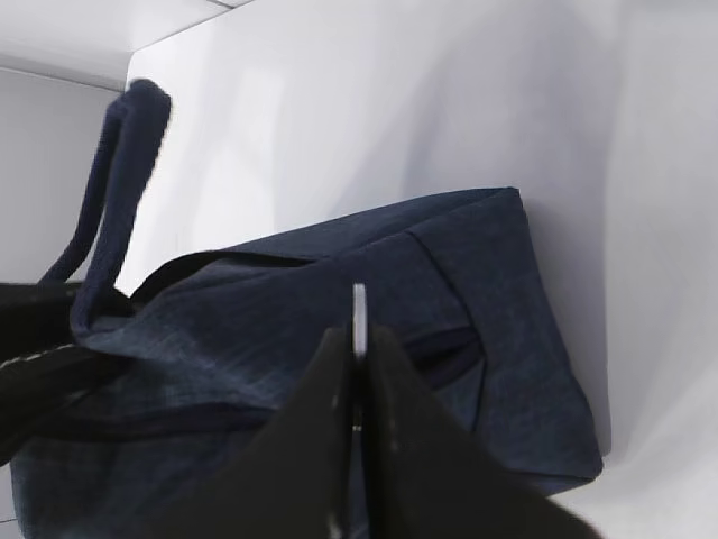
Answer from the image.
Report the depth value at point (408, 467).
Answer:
approx. 0.069 meters
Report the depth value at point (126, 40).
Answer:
approx. 0.776 meters
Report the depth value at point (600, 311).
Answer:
approx. 0.253 meters
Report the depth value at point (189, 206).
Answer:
approx. 0.632 meters
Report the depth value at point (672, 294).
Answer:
approx. 0.230 meters
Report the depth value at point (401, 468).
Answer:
approx. 0.069 meters
